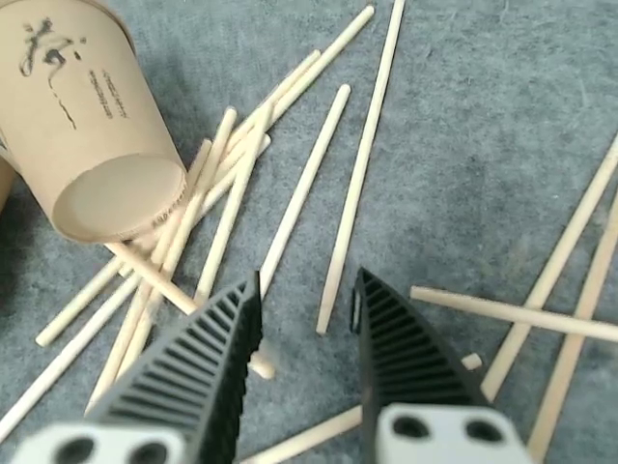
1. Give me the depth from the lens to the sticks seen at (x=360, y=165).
About 0.203 m.
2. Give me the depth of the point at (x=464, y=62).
About 0.227 m.
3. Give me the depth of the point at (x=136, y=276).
About 0.189 m.
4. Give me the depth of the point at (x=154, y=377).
About 0.089 m.
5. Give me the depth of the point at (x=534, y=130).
About 0.207 m.
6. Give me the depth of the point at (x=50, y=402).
About 0.176 m.
